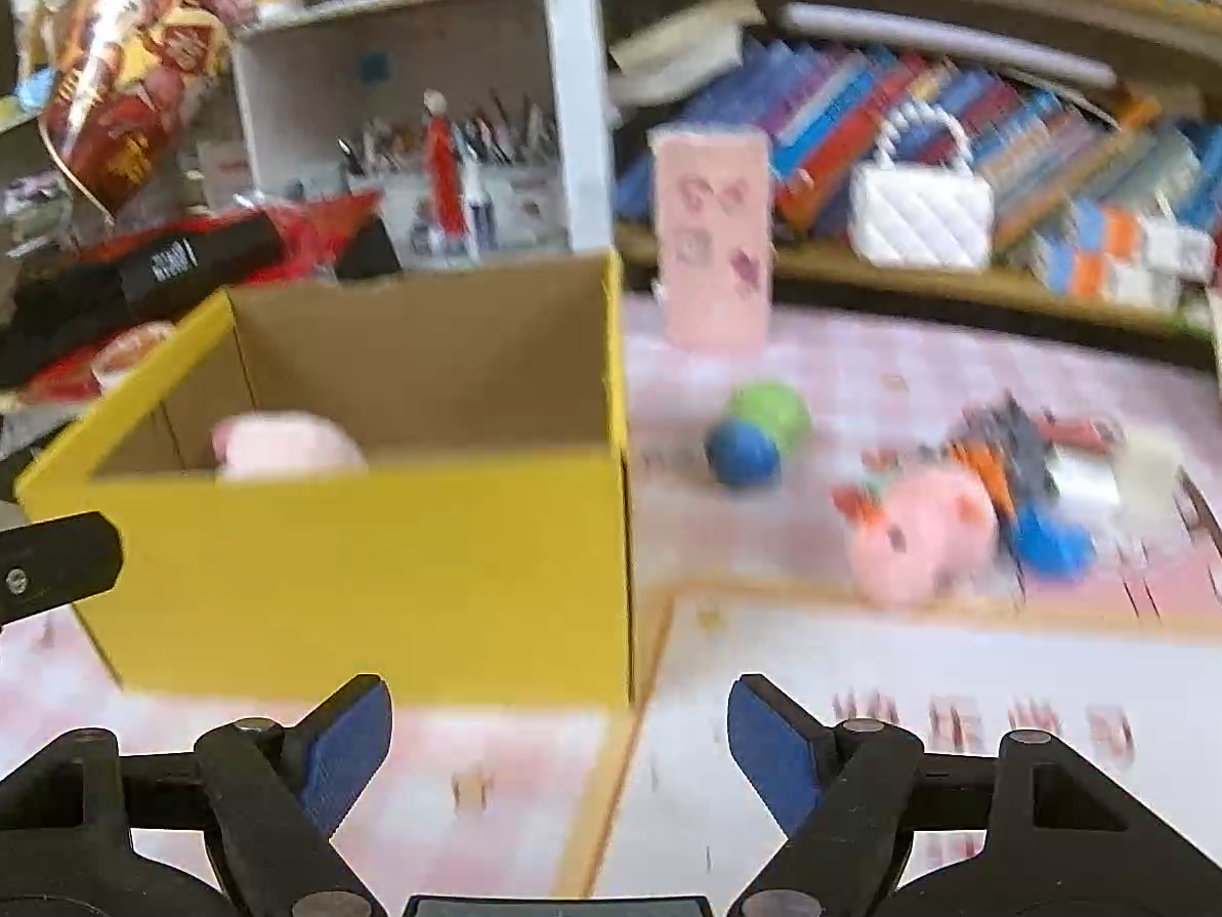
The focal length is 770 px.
### If your backpack had only a little room left, which would be harder to squeeze in: the blue ball at (744, 456) or the white quilted toy handbag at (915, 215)?
the white quilted toy handbag

### Would you be wrong to say the white quilted toy handbag is in neither the centre nor the right of the picture?
yes

### If you stood opposite the camera facing the lens, which side is the white quilted toy handbag on, left or right?
left

### Would someone be mistaken to describe the blue ball at (744, 456) as smaller than the white quilted toy handbag?
no

